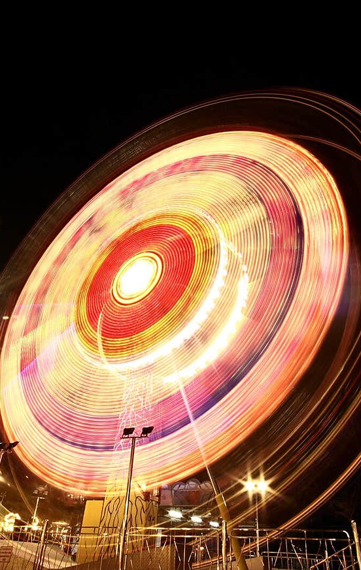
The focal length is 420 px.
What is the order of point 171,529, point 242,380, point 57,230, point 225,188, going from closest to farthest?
point 171,529 < point 242,380 < point 225,188 < point 57,230

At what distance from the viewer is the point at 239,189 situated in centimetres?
1314

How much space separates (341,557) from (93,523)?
270 inches

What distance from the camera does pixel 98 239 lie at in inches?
609

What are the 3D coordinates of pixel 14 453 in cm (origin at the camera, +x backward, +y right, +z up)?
(-1201, -500, -506)

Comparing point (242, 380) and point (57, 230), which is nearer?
point (242, 380)

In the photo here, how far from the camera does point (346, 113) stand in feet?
38.1

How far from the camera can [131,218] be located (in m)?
15.2

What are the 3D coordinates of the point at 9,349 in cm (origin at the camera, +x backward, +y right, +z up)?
(-1457, -607, -230)

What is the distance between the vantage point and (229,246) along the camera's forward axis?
40.2 feet

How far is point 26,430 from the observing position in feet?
40.3

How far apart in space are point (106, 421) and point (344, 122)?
409 inches

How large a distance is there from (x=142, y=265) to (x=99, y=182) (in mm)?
4692

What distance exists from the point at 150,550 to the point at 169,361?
5.34m

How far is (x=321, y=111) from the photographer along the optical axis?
40.0 feet

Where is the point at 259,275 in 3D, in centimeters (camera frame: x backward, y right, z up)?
(-1167, 219, 23)

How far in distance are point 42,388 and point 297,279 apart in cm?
847

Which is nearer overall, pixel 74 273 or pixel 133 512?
pixel 133 512

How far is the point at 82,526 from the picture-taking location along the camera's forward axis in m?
9.89

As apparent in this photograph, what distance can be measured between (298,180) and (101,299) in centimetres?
689

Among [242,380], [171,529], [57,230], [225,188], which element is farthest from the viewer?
[57,230]

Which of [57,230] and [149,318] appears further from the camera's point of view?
[57,230]

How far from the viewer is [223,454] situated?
984 cm
